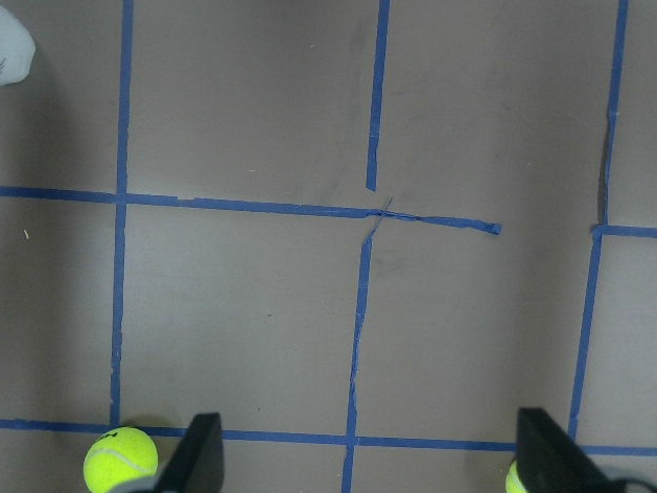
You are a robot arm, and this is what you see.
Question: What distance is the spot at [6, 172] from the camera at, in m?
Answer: 0.467

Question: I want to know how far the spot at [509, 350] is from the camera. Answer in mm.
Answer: 504

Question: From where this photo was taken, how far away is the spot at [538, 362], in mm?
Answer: 506

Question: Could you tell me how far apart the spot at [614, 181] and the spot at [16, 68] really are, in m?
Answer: 0.584

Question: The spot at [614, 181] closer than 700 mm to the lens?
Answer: yes

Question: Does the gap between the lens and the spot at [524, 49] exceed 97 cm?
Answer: no

